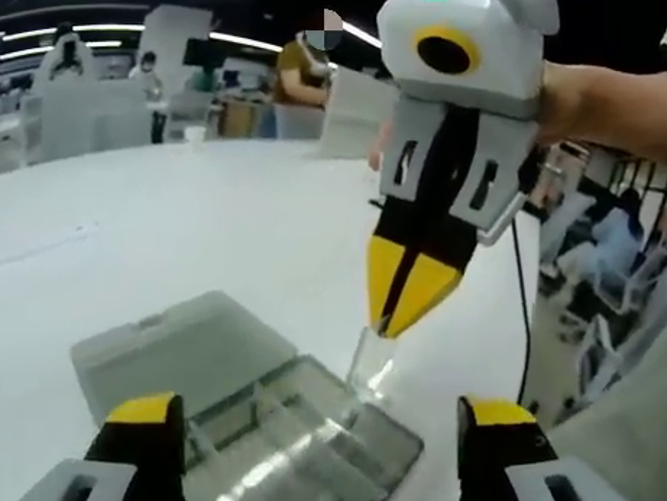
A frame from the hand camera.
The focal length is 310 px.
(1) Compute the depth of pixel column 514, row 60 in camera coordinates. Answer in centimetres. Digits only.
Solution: 8.6
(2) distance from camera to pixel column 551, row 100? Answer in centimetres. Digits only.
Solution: 12.3
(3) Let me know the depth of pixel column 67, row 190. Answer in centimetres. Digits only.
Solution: 48.1
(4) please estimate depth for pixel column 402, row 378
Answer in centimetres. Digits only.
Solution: 28.6
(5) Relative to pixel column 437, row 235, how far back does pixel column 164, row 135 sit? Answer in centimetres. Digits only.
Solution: 230.0
